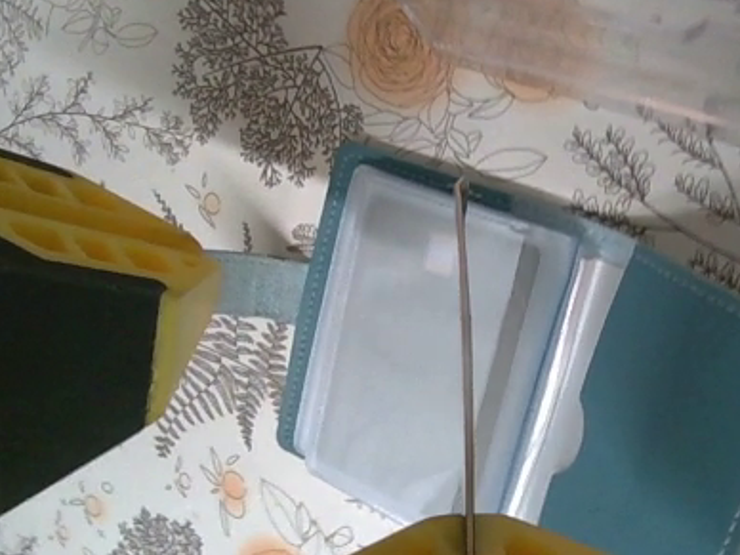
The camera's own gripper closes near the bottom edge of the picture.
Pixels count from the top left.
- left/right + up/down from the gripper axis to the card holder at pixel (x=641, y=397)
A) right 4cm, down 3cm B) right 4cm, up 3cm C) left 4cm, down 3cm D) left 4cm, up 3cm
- A) right 4cm, down 3cm
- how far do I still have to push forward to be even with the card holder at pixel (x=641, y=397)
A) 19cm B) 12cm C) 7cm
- C) 7cm
